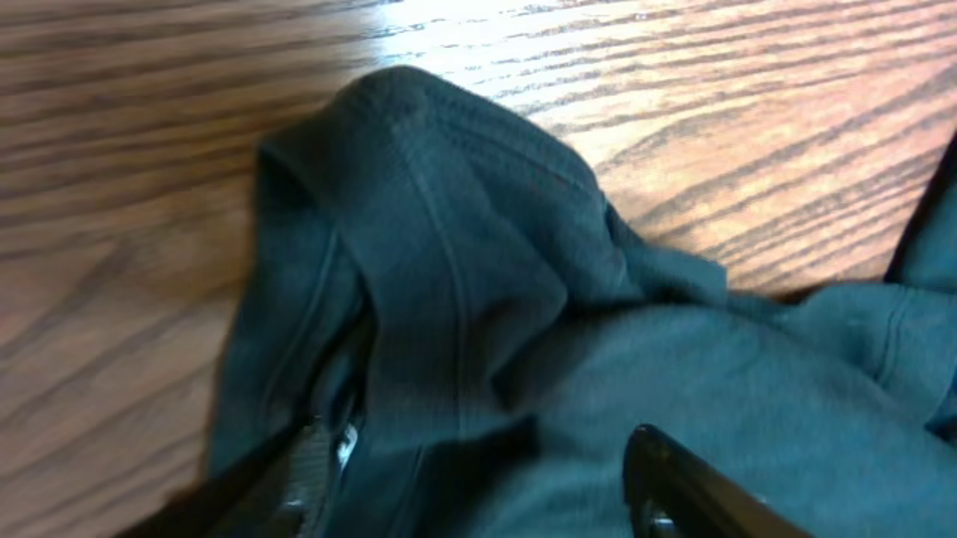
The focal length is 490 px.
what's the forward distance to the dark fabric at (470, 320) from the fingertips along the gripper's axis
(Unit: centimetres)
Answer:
I'd say 2.8 centimetres.
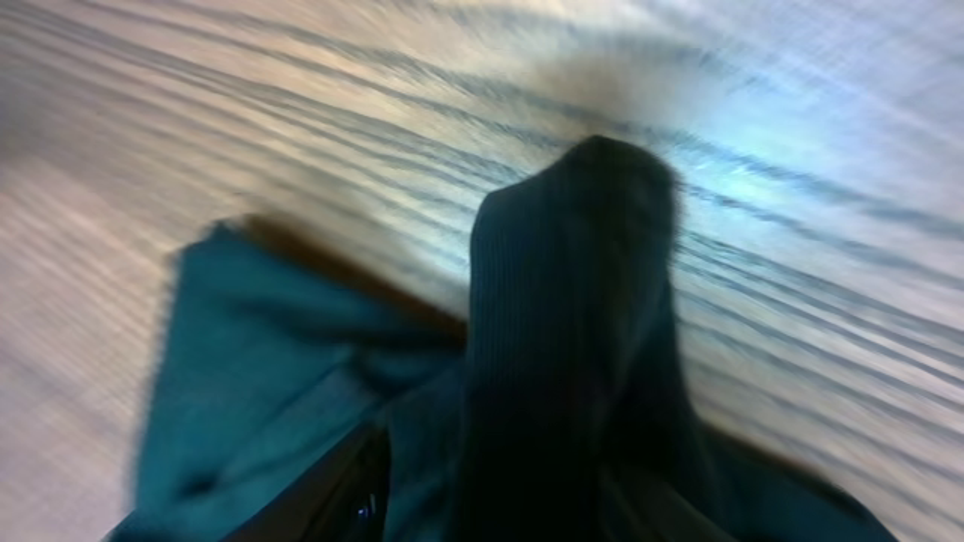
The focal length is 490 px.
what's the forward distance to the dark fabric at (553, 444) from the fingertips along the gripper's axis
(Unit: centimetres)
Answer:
I'd say 1.0 centimetres.
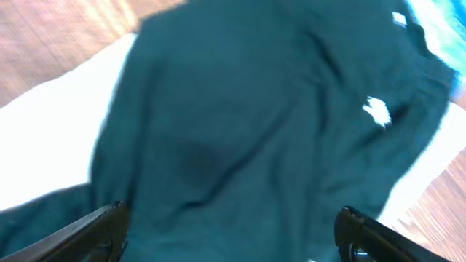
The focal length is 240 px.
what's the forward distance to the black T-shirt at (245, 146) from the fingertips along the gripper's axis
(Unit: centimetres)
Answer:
I'd say 12.2 centimetres.
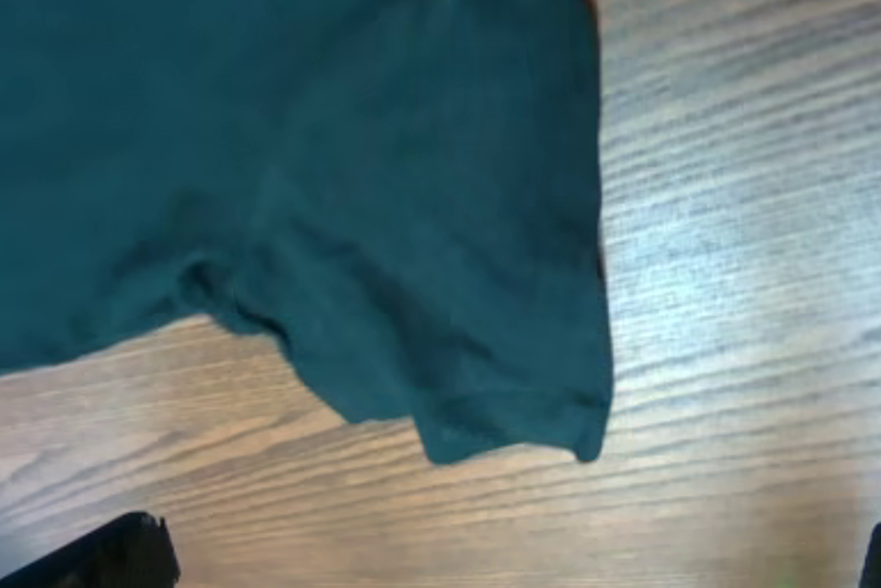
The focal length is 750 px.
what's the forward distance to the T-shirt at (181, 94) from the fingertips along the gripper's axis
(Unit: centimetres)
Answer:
I'd say 15.9 centimetres.
